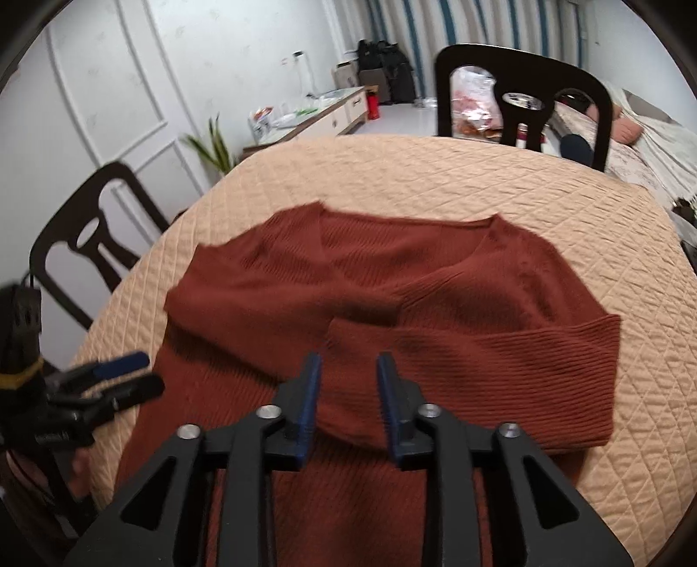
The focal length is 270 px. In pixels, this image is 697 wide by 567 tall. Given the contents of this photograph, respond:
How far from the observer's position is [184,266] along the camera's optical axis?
0.291m

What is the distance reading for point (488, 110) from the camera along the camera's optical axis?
35.86 inches

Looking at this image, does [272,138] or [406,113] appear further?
[406,113]

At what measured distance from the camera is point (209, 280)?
22.7 cm

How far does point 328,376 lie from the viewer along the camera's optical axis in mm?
155

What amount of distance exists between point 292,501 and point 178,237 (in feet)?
1.216

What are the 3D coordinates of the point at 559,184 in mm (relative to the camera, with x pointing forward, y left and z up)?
(251, -283, 145)

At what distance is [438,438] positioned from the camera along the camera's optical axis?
0.215 feet

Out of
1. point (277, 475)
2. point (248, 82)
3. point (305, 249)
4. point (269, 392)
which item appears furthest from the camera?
point (248, 82)

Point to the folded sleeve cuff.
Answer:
[349,340]

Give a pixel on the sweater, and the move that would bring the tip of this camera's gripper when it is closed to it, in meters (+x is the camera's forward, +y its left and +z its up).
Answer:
(392, 297), offset (0.043, -0.029, 0.034)

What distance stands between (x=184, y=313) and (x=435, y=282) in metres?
0.199

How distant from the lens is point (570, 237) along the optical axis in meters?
0.198

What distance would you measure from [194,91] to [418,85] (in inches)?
124.06

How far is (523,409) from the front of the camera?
0.396ft

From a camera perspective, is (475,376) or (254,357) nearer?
(475,376)

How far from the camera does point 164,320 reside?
0.788ft

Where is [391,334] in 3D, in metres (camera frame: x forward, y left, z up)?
(0.163, -0.028, -0.026)

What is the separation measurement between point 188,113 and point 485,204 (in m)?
1.679
